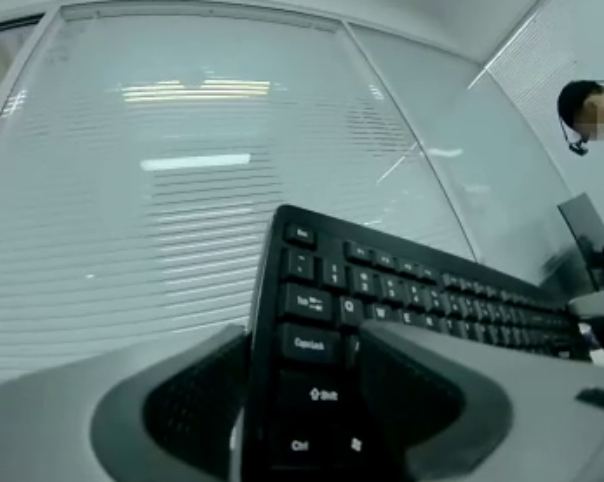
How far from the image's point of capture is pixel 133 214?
0.46m

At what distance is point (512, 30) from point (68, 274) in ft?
8.12

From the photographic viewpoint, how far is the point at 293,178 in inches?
23.90

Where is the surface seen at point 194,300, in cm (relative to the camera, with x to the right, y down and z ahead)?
(-19.1, 10.9, 45.2)

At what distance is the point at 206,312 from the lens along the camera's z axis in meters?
0.45

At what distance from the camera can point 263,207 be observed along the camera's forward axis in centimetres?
55.7

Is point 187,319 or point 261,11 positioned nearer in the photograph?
point 187,319

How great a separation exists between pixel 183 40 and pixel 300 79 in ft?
1.38

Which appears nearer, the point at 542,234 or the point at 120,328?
the point at 120,328

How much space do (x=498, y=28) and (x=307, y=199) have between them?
1.98m

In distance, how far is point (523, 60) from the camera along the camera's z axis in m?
1.17

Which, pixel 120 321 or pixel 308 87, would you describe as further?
pixel 308 87

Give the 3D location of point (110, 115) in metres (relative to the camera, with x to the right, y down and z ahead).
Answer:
(-0.468, -0.289, 0.503)

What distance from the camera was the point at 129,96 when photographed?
0.54 m

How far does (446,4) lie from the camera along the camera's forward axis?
4.496 ft

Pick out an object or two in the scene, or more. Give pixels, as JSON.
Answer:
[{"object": "keyboard", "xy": [437, 300]}]

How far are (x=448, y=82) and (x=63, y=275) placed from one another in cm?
160.2

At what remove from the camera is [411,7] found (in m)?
1.37
